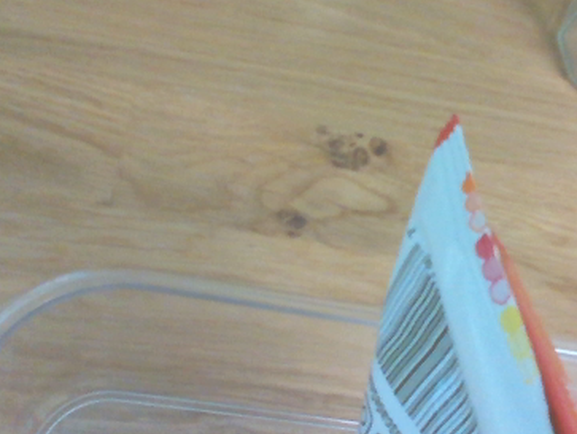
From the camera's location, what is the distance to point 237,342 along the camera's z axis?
1.102 ft

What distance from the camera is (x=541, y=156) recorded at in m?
0.393

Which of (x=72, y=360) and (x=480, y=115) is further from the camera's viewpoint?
(x=480, y=115)

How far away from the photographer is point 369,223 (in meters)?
0.364

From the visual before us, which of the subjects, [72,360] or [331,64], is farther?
[331,64]

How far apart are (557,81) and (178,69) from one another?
16.2 cm

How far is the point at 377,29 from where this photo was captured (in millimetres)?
396

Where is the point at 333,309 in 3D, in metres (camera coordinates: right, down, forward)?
(0.016, 0.033, 0.348)

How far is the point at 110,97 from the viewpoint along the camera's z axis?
35.7 centimetres

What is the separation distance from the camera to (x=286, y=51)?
15.06 inches

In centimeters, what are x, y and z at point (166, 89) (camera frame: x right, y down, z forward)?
(-4.6, -4.8, 36.4)

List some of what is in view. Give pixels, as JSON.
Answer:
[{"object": "barcode", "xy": [426, 382]}]

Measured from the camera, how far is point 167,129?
0.358 metres

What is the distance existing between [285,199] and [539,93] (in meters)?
0.126

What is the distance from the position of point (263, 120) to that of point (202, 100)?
0.079ft

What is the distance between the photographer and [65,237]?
0.335m

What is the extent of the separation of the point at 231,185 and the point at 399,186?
66 mm
